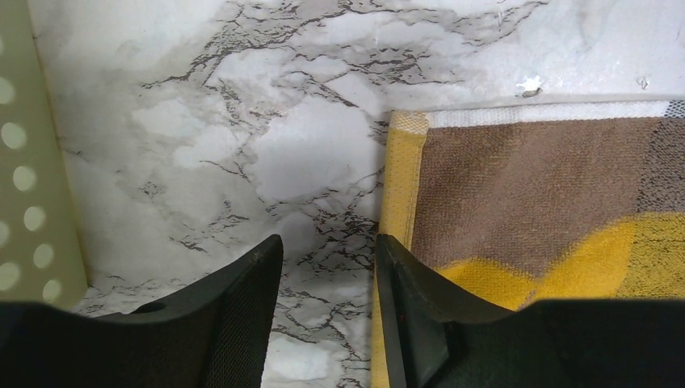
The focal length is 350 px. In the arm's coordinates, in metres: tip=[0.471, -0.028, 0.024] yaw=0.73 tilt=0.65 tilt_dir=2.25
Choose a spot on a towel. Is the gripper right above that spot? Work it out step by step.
Towel: pixel (534, 191)
Going straight down, the gripper lands at: (328, 236)
Gap right in the picture ~ 0.090 m
Gap up in the picture ~ 0.021 m
Picture right, in the arm's axes = (cos(yaw), sin(yaw)) = (cos(0.73), sin(0.73)) = (0.745, 0.667)
Picture up, in the arm's axes = (-sin(yaw), cos(yaw)) = (-0.667, 0.745)
Move = gap right * picture right + gap up * picture up = 0.090 * (0.745, 0.667) + 0.021 * (-0.667, 0.745) = (0.053, 0.076) m
New position = tip + move = (0.471, -0.028) + (0.053, 0.076) = (0.524, 0.048) m
Length of the move = sqrt(0.053**2 + 0.076**2) = 0.093 m
Lined up (within 0.02 m)? 0.093 >= 0.02, so no
